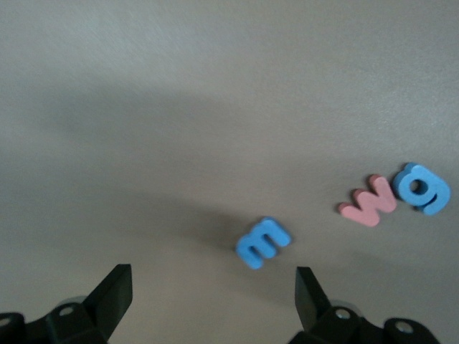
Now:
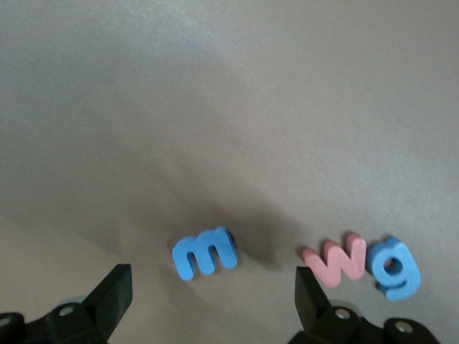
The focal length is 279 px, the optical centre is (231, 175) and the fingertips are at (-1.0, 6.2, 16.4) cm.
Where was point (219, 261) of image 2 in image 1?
[275, 244]
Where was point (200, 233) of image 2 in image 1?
[251, 229]
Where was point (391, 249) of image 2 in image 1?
[409, 174]
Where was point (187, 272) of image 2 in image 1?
[255, 262]
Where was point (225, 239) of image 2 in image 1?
[272, 225]
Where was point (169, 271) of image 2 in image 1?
[239, 267]
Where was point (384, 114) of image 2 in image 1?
[350, 71]
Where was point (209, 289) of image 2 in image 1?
[277, 269]
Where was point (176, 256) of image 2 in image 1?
[240, 253]
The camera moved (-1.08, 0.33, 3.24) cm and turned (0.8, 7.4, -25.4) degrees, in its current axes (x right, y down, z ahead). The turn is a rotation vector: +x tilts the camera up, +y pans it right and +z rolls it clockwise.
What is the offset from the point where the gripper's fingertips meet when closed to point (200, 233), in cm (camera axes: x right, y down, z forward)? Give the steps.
Match in image 1: (251, 229)
Lens distortion: small
Corrected for the turn = (251, 229) rotated by (-0.8, -7.4, 25.4) degrees = (190, 229)
Parallax in x = 190 − 200 = -10 px
Pixels from centre = 190 − 231 = -41 px
Depth = (focal length × move right − pixels from centre × move ahead) / parallax = (279 × (-1.08) − (-41) × 3.24) / (-10) = (-301.32 − (-132.84)) / (-10) = -168.48 / (-10) = 16.8 cm
Right of the camera = (x − centre x) × depth / focal length = (200 − 231) × 16.8 / 279 = -1.9 cm
Down from the camera = (y − centre y) × depth / focal length = (233 − 175) × 16.8 / 279 = 3.5 cm
Offset = (right, down, depth) − fingertips = (-1.9, 3.5, 16.8) − (-1.0, 6.2, 16.4) = (-0.9, -2.7, 0.4) cm
Would the fingertips close on that exact spot? no
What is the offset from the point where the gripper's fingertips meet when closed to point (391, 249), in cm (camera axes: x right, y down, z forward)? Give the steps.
Match in image 1: (409, 174)
Lens distortion: small
Corrected for the turn = (409, 174) rotated by (-0.8, -7.4, 25.4) degrees = (347, 242)
Parallax in x = 347 − 391 = -44 px
Pixels from centre = 347 − 231 = 116 px
Depth = (focal length × move right − pixels from centre × move ahead) / parallax = (279 × (-1.08) − 116 × 3.24) / (-44) = (-301.32 − 375.84) / (-44) = -677.16 / (-44) = 15.4 cm
Right of the camera = (x − centre x) × depth / focal length = (391 − 231) × 15.4 / 279 = 8.8 cm
Down from the camera = (y − centre y) × depth / focal length = (249 − 175) × 15.4 / 279 = 4.1 cm
Offset = (right, down, depth) − fingertips = (8.8, 4.1, 15.4) − (-1.0, 6.2, 16.4) = (9.8, -2.1, -1.0) cm
Would the fingertips close on that exact spot? no
